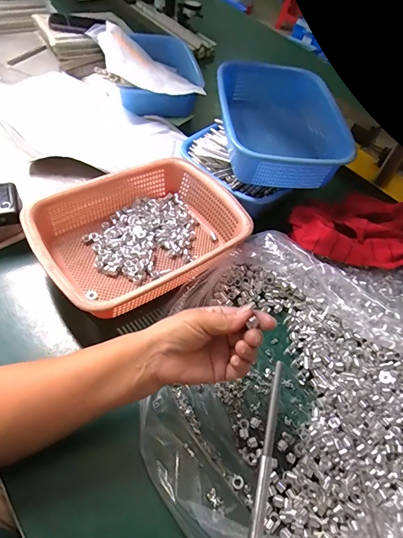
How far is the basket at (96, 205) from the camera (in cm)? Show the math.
Opposite edges: (49, 276), (226, 189)
Actual size ≈ 29.9 cm
Size in pixels = sqrt((226 - 49)^2 + (276 - 189)^2) = 197 px
Focal length ≈ 340 px
Distance = focal length * actual size / size in pixels = 340 * 29.9 / 197 = 51.6 cm
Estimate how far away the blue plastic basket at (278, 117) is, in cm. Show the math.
Opposite edges: (224, 128), (349, 129)
Actual size ≈ 22.5 cm
Size in pixels = sqrt((349 - 224)^2 + (129 - 128)^2) = 125 px
Distance = focal length * actual size / size in pixels = 340 * 22.5 / 125 = 61.2 cm
